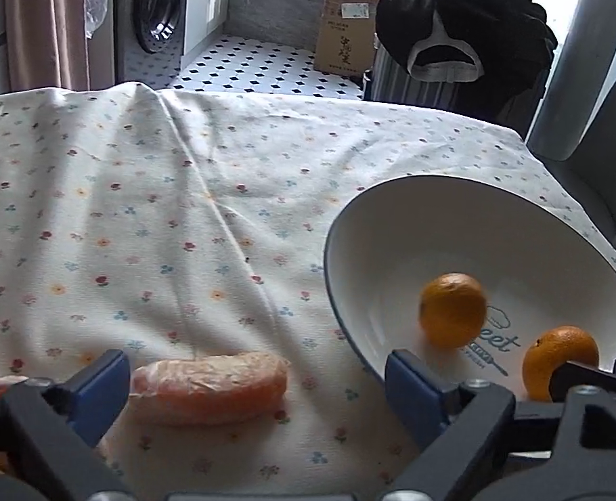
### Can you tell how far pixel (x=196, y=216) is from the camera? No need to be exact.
13 inches

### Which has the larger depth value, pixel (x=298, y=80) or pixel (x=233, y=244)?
pixel (x=298, y=80)

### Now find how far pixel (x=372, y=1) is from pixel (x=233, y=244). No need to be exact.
88 inches

